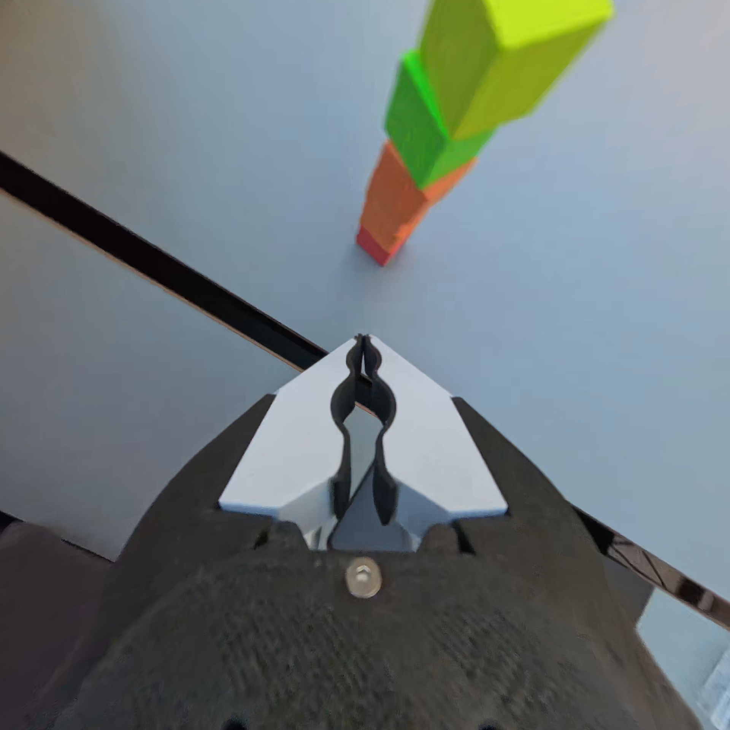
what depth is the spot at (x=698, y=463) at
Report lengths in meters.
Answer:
0.25 m from the camera.
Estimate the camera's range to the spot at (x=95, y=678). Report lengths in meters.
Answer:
0.04 m or so.
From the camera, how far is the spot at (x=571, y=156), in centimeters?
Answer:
Maybe 23 cm.
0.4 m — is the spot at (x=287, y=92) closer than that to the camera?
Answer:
yes
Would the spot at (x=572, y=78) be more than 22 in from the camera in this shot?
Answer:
no
